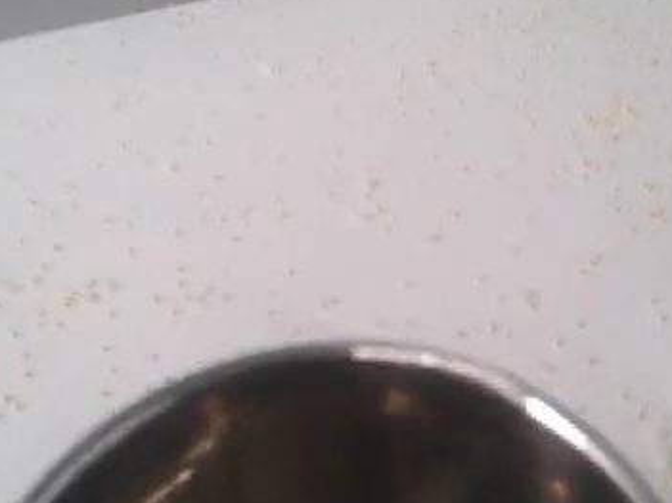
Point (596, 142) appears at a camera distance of 0.281m.
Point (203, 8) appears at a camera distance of 0.368m.
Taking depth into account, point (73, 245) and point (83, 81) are 0.093m apart.
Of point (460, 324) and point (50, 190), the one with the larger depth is point (50, 190).
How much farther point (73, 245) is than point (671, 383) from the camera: 0.048m.
